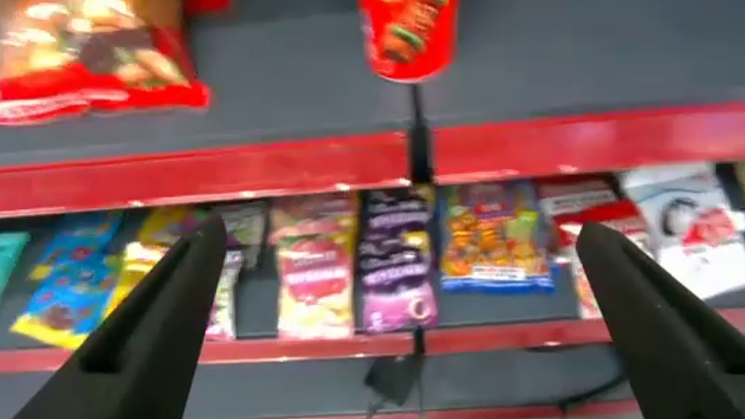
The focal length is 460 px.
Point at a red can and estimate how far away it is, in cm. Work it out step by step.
Position in the image: (409, 22)
Edge pixels: (366, 39), (454, 39)
Size in the image = 454 - 366 = 88 px
Actual size ≈ 6.1 cm
Depth = focal length · actual size / size in the image = 460 · 6.1 / 88 = 31.9 cm
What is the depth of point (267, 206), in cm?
79.1
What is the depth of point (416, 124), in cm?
31.5
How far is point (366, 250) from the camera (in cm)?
72.8
